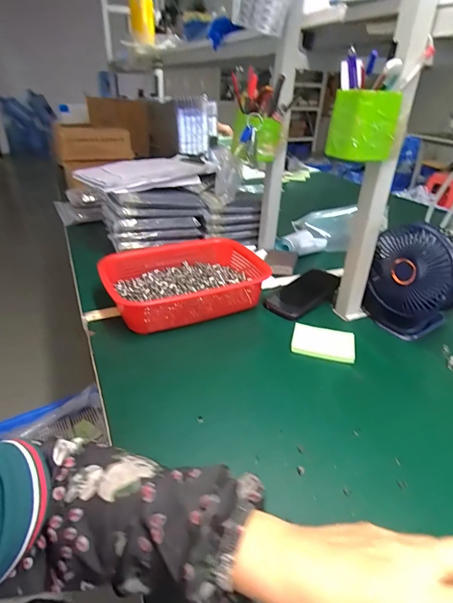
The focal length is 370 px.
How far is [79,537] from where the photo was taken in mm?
239

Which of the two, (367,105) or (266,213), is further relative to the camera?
(266,213)

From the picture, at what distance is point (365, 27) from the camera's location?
644 mm

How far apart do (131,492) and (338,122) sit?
0.493 meters

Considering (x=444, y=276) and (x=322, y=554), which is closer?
(x=322, y=554)

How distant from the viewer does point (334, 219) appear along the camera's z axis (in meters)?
1.016

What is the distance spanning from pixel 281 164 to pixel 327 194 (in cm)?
114.2

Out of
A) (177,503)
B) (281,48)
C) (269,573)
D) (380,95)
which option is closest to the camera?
(269,573)

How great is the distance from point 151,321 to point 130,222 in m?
0.292

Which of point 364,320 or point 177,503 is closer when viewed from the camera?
point 177,503

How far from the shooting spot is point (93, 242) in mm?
1163

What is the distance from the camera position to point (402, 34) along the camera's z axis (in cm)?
47.2

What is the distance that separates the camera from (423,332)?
0.641 m

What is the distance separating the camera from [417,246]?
60.4 centimetres

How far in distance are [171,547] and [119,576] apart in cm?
5.2

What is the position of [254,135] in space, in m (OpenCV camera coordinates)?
(0.055, -0.324, 0.713)

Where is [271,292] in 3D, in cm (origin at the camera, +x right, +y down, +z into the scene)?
(9.4, -2.0, 75.9)

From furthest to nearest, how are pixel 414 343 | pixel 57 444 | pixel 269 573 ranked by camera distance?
1. pixel 414 343
2. pixel 57 444
3. pixel 269 573

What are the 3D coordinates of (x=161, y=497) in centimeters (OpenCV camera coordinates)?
(-4.3, 13.1, 24.4)

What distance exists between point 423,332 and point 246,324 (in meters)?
0.310

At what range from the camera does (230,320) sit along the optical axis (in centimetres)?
67.3

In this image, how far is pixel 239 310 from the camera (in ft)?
2.222

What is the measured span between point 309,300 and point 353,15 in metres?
0.486
